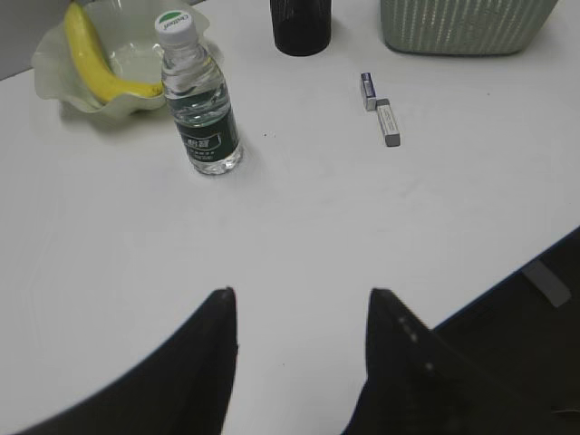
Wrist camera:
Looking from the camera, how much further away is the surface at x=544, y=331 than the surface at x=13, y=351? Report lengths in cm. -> ~68.9 cm
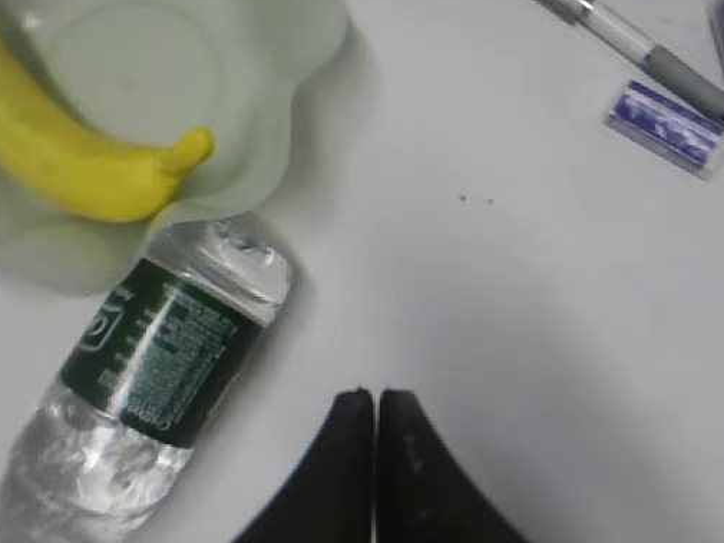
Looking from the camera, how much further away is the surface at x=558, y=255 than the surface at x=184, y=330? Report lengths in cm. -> ~5.4 cm
